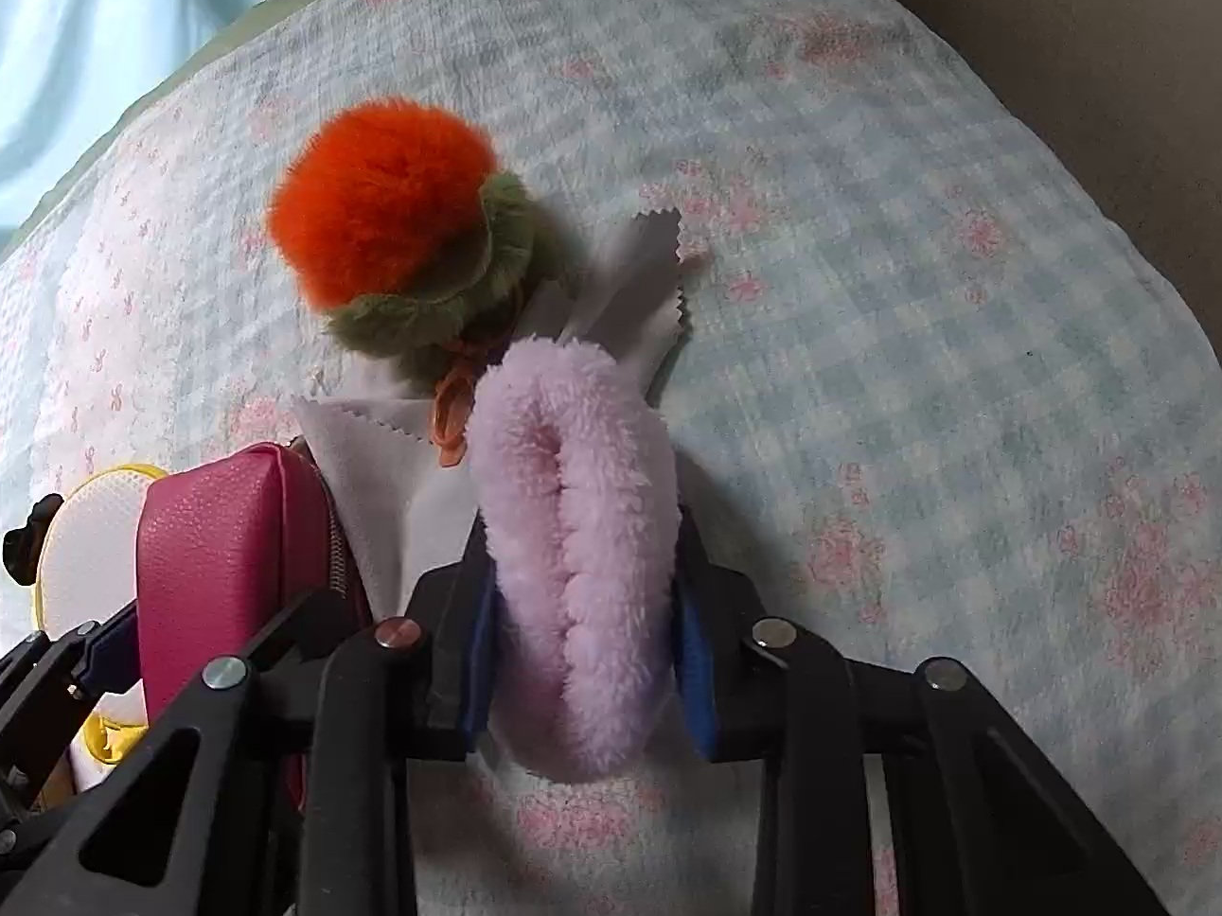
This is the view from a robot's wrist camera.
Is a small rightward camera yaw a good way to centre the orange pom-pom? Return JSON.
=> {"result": "no"}
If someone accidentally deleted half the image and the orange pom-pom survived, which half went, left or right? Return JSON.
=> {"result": "right"}
